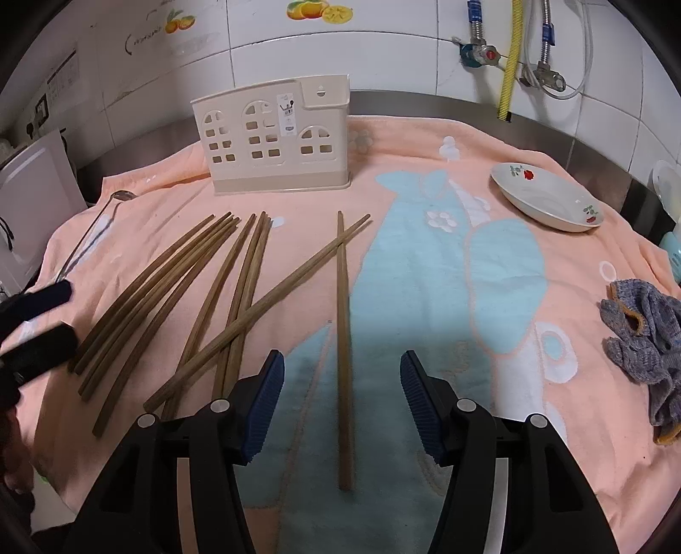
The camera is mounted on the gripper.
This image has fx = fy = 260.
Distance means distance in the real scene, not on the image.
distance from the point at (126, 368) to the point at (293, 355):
13 cm
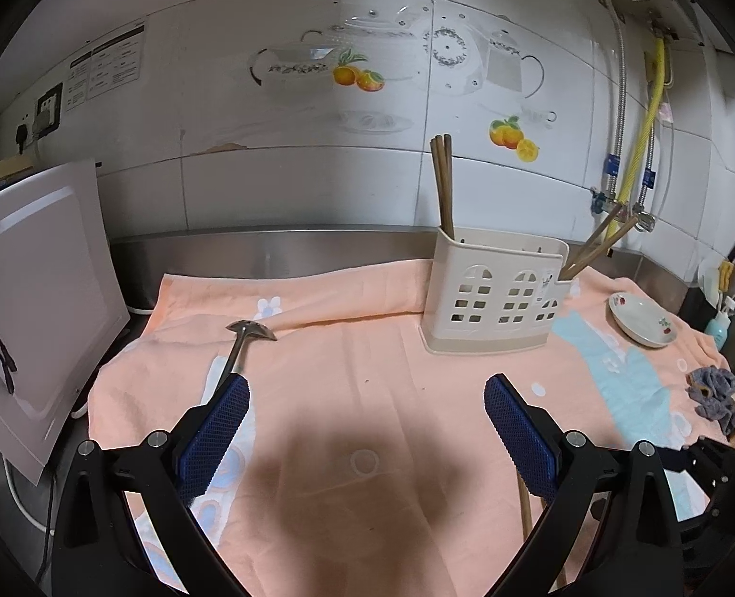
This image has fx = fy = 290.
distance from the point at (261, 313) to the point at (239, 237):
11 cm
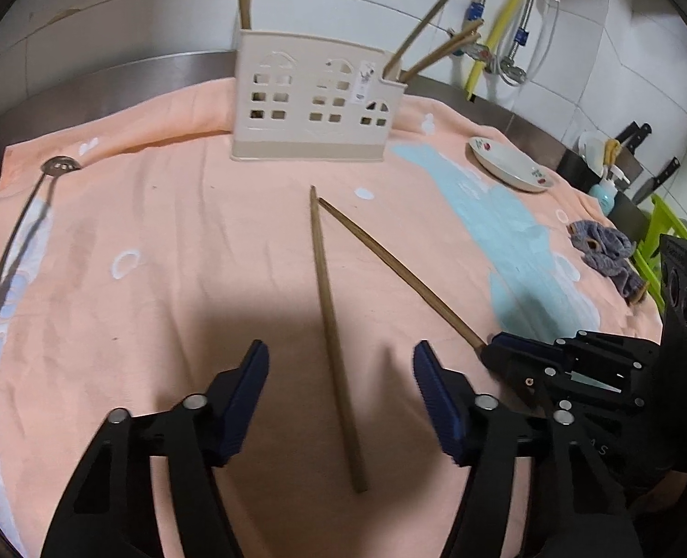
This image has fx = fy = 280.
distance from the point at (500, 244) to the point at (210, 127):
37 cm
